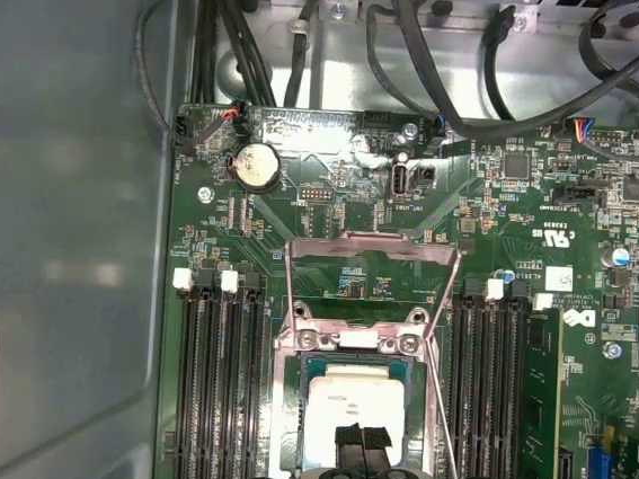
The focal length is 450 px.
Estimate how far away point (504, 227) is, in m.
0.21
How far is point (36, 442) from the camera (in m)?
0.12
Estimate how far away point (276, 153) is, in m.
0.21
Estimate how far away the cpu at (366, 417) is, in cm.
20.3
